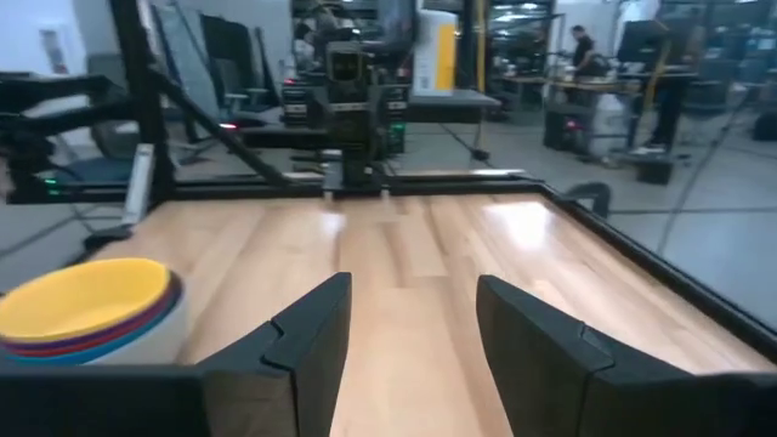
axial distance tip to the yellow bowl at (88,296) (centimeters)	21.6
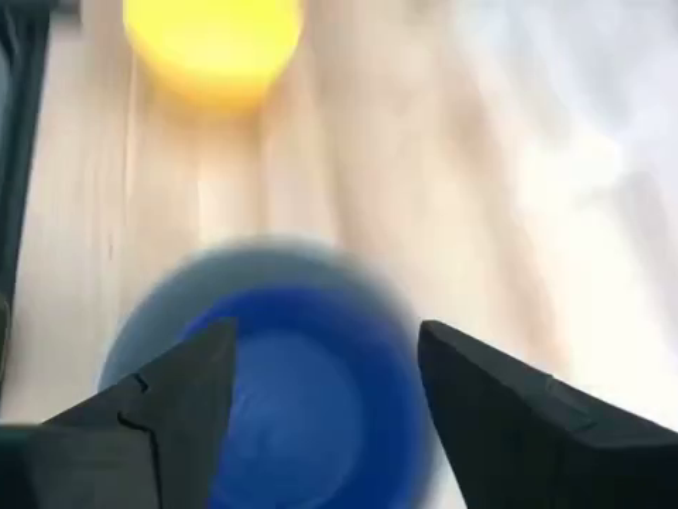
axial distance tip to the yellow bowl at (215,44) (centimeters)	25.8
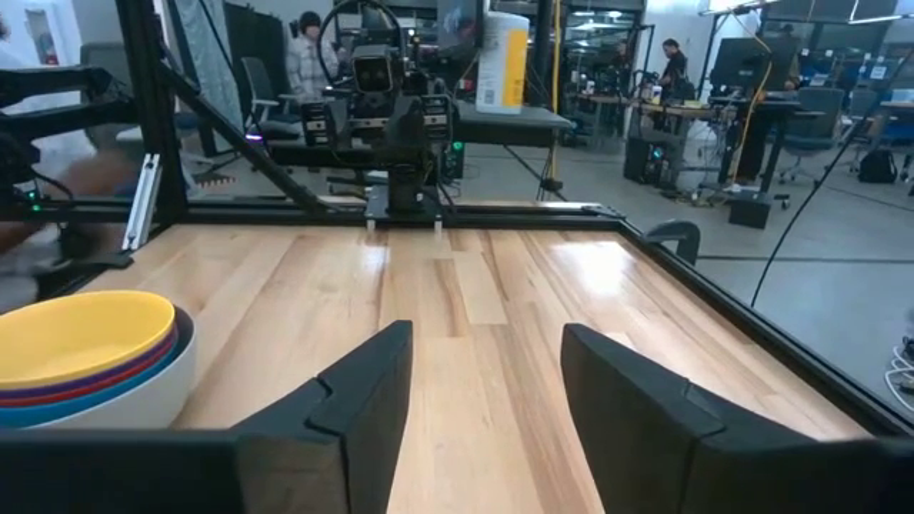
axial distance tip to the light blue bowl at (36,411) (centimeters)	12.0
